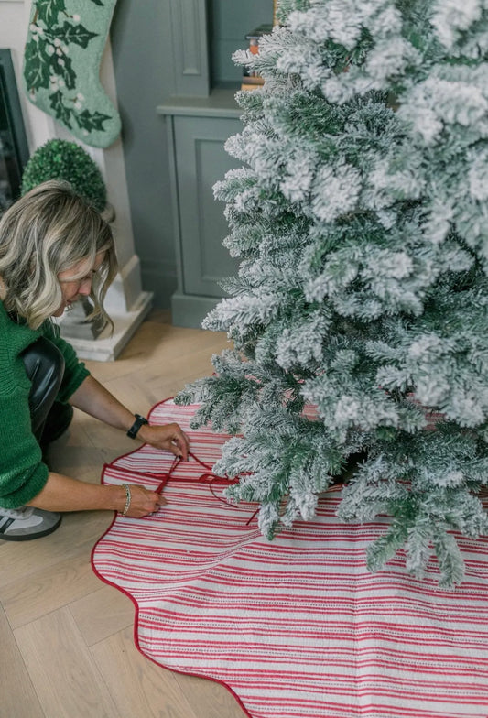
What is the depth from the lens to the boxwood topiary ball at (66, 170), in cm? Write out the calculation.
Edge pixels: (23, 172), (106, 190)
Real span across the line of sight: about 26.0 cm
Apparent span = sqrt((106 - 23)^2 + (190 - 172)^2) = 85 px
Focal length: about 640 px
Depth = focal length * real span / apparent span = 640 * 26.0 / 85 = 195.8 cm
